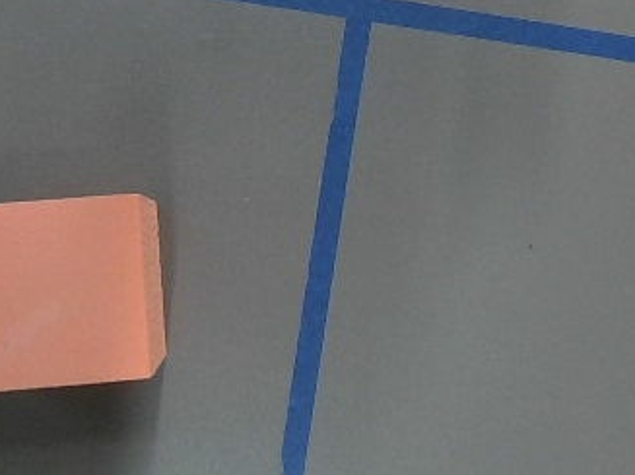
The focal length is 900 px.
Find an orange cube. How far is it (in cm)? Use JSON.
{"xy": [55, 293], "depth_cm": 29.2}
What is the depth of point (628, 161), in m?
0.36
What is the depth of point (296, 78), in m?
0.35
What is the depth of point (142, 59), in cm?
35.2
